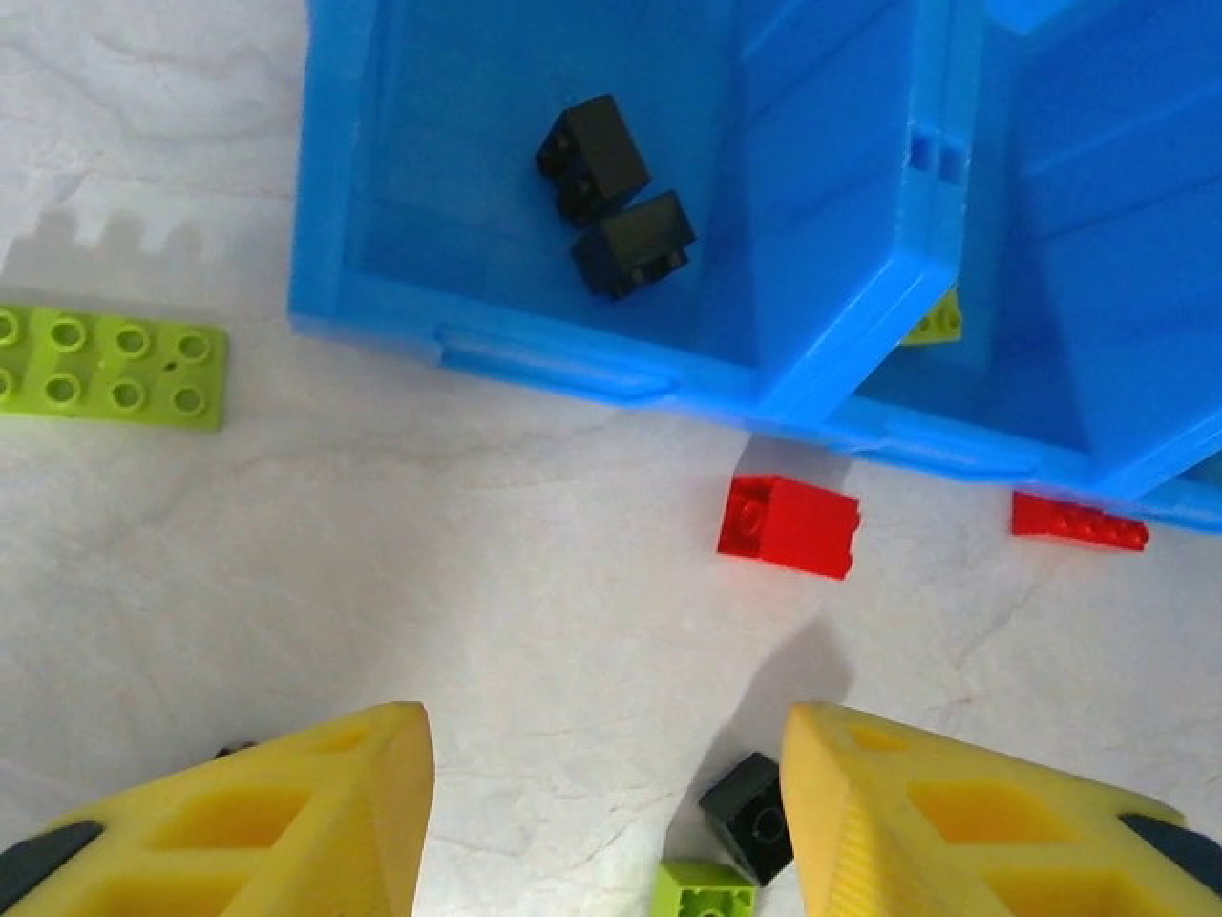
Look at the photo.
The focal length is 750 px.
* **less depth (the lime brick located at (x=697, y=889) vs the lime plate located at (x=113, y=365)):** lime plate
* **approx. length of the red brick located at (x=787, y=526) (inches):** 2
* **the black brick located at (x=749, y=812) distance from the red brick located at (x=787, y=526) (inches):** 4
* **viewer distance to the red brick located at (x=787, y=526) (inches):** 11
